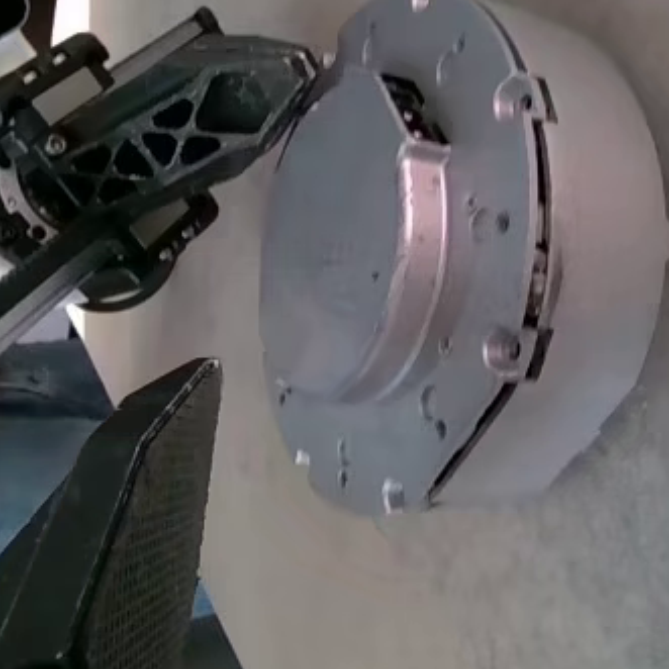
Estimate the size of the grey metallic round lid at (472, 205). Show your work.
True size ~ 6.9 cm
Edges: (411, 510), (511, 11)
Apparent size = sqrt((511 - 411)**2 + (510 - 11)**2) = 509 px
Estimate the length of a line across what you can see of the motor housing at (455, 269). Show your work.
True size ~ 7.1 cm
Edges: (386, 513), (529, 14)
Apparent size = sqrt((529 - 386)**2 + (513 - 14)**2) = 519 px
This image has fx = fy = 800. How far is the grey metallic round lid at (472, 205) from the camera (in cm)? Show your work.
Depth = focal length * true size / apparent size = 800 * 6.9 / 509 = 10.8 cm
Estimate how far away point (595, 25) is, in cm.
13.6
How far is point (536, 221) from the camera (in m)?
0.09
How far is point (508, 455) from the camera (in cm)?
10.7
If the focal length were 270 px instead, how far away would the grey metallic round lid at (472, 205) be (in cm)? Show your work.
Depth = focal length * true size / apparent size = 270 * 6.9 / 509 = 3.7 cm
